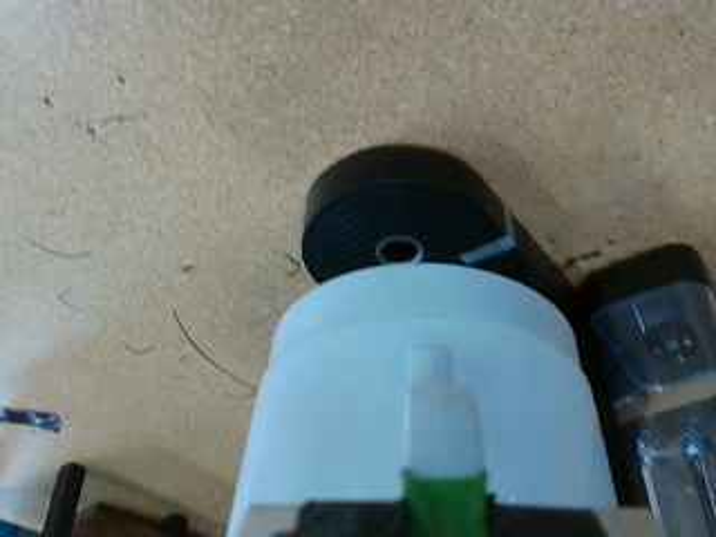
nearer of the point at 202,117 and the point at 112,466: The point at 202,117.
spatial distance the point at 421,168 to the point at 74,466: 55.2 centimeters.
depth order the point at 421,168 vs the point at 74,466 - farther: The point at 74,466.
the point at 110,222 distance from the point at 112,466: 38.7 centimeters.
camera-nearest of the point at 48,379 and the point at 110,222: The point at 110,222.
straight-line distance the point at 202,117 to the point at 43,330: 26.3 centimeters.
